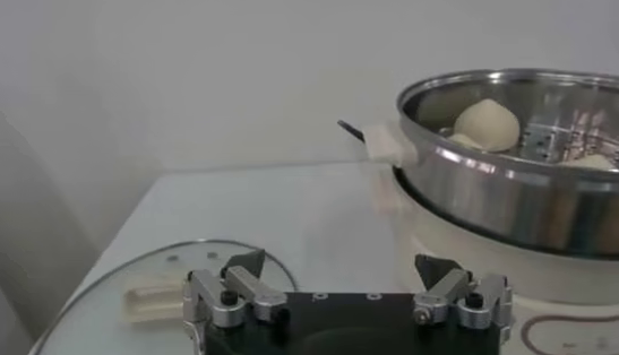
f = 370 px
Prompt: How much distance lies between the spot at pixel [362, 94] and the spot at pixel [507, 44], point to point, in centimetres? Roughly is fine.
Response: 27 centimetres

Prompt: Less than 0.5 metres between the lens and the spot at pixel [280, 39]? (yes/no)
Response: no

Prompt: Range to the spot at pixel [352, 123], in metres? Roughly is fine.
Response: 0.71 metres

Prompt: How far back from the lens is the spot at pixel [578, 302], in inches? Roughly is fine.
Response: 11 inches

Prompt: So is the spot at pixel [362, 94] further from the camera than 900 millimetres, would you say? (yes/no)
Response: no

